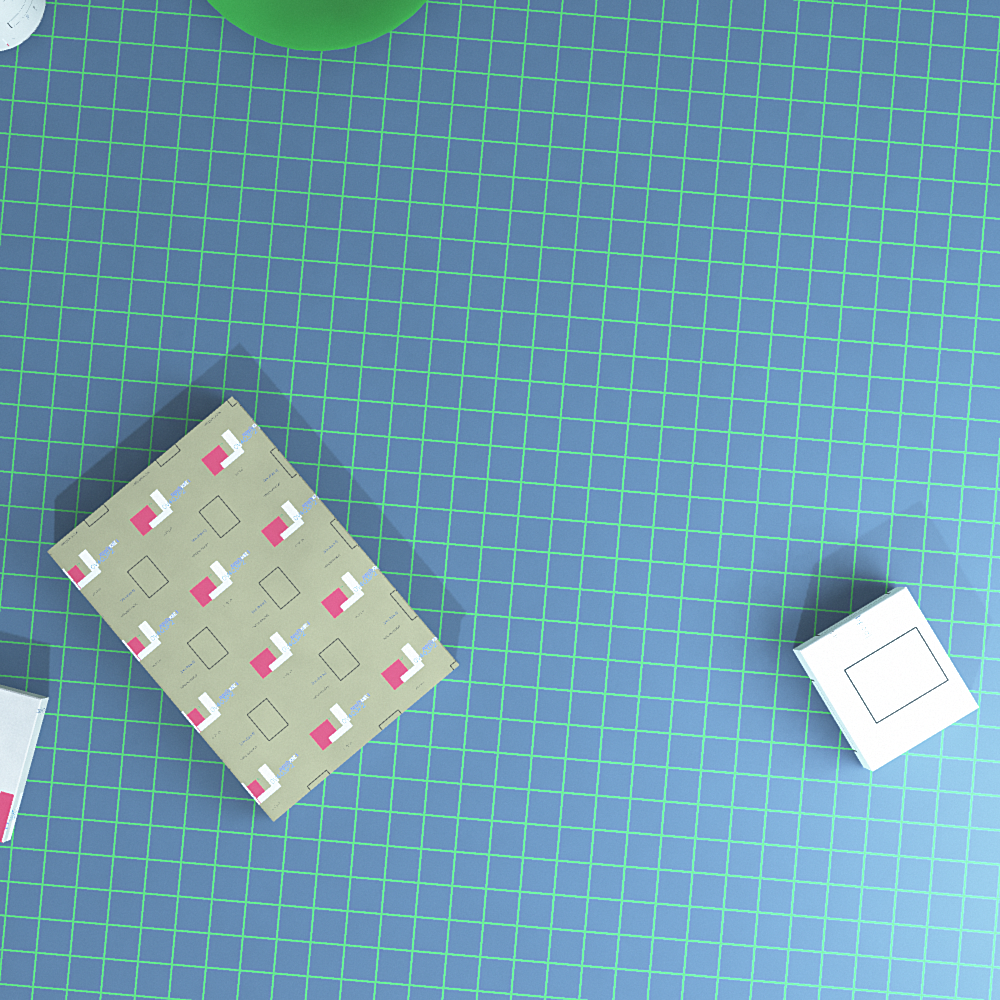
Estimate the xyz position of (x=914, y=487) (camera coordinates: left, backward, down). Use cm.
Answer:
(-24.4, -172.1, -0.7)

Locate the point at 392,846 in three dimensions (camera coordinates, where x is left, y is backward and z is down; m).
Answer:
(0.063, -1.713, 0.203)

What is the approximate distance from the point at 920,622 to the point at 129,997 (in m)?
0.510

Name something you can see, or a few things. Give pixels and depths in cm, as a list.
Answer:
- box [885,678]: 167.5 cm

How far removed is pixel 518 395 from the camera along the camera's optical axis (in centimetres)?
172.3

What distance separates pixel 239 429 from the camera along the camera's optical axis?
169.6cm

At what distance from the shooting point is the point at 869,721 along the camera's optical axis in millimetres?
1674

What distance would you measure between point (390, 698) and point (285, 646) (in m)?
0.068

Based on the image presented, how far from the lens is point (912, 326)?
5.658ft

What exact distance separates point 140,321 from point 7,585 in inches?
6.85

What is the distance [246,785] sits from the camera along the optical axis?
5.541 ft

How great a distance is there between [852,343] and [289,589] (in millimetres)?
361

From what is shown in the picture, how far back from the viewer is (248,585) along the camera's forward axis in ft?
5.555

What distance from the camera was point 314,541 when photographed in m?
1.694

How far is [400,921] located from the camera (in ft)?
5.616
